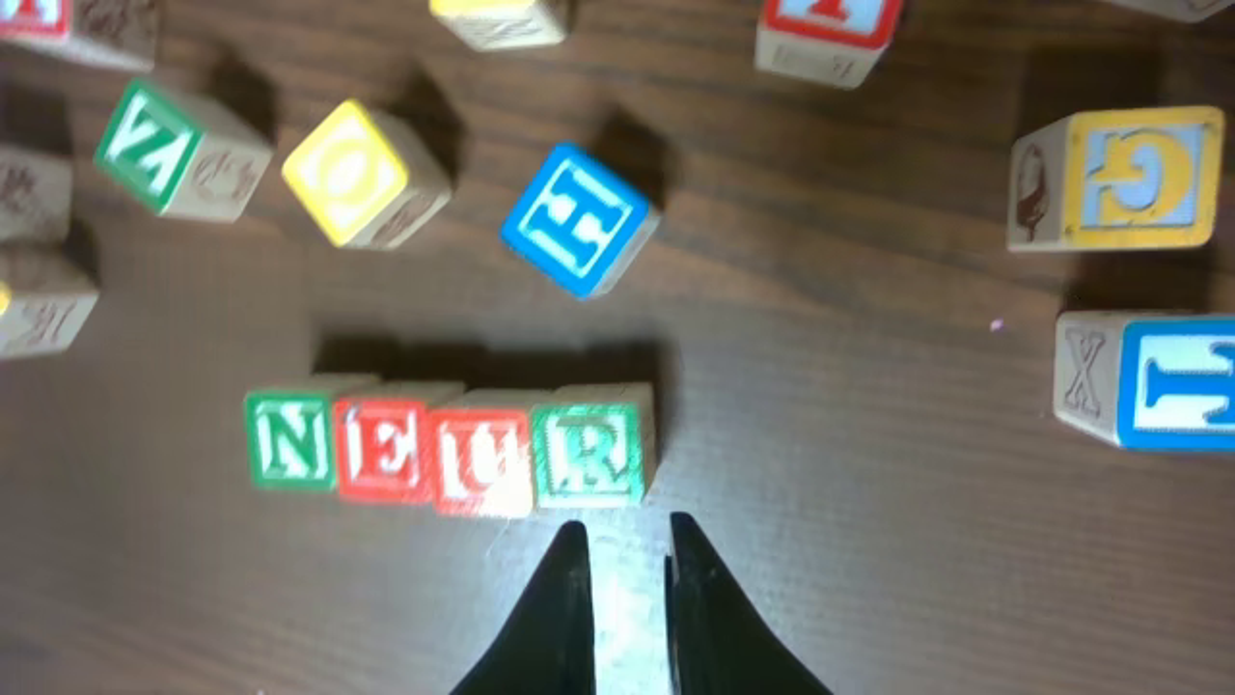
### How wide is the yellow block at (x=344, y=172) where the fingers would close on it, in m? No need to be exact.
Just about 0.03 m.

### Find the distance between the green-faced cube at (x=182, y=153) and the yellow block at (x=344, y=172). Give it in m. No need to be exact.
Looks like 0.05 m.

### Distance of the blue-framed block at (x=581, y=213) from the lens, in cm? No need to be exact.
It's about 16 cm away.

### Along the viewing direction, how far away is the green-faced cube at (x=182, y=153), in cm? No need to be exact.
Somewhere near 18 cm.

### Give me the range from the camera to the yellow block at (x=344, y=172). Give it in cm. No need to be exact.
Its depth is about 18 cm.

